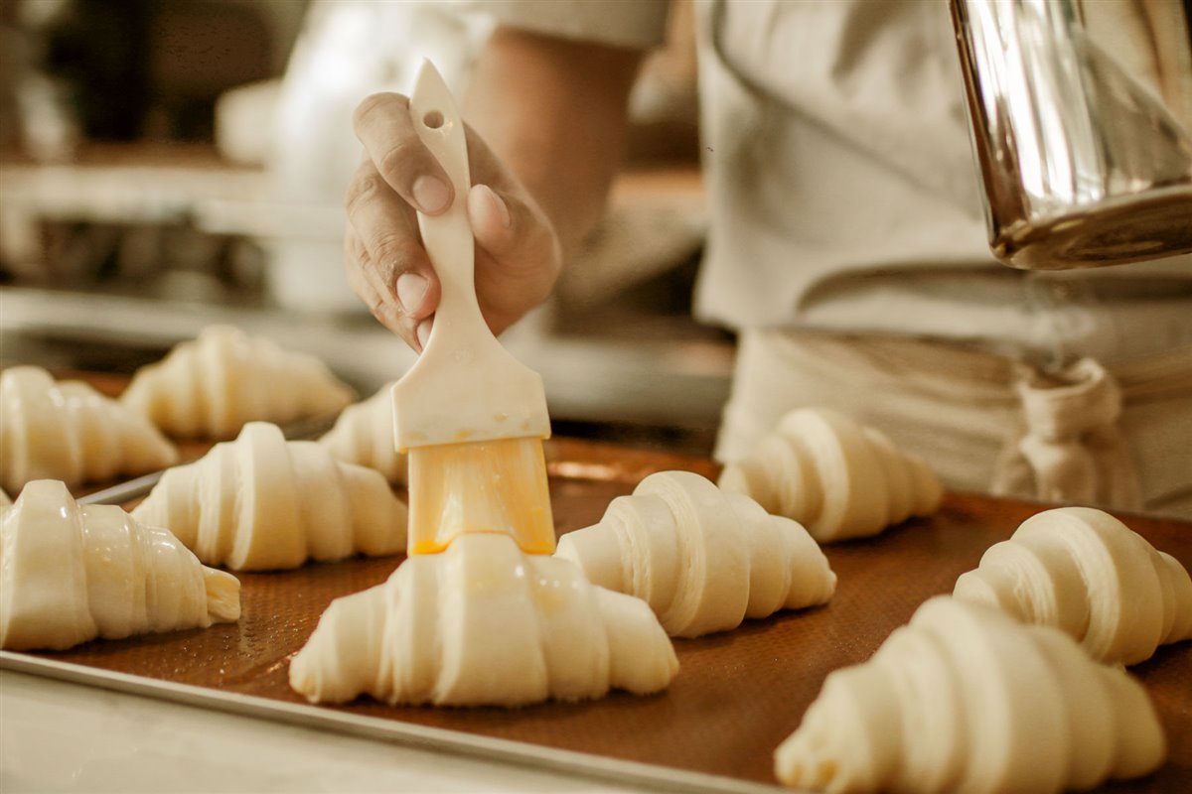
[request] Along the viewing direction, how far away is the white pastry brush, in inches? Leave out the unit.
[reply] 29.1
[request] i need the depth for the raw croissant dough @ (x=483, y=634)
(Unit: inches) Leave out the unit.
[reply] 26.1
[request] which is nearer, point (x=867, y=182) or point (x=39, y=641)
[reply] point (x=39, y=641)
